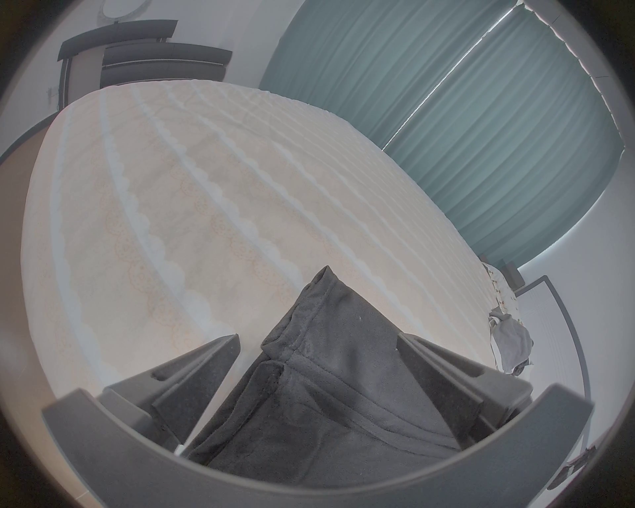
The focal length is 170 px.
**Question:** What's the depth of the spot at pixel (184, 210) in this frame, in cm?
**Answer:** Approximately 12.7 centimeters

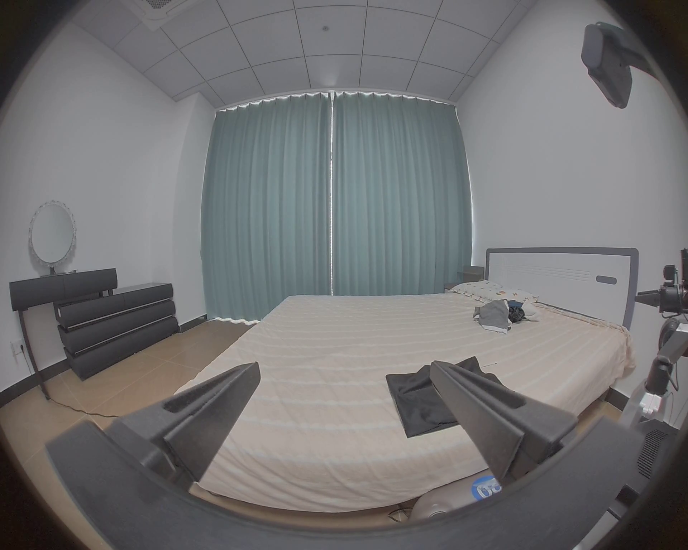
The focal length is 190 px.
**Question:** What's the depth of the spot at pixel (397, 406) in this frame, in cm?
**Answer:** Approximately 37.4 centimeters

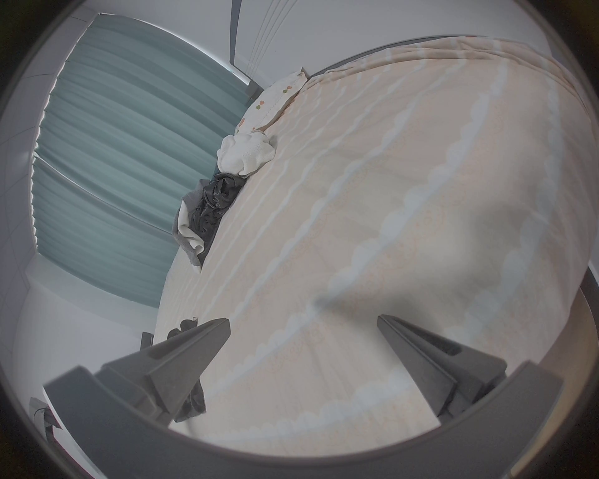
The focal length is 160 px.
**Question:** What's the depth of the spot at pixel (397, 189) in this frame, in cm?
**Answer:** Approximately 11.4 centimeters

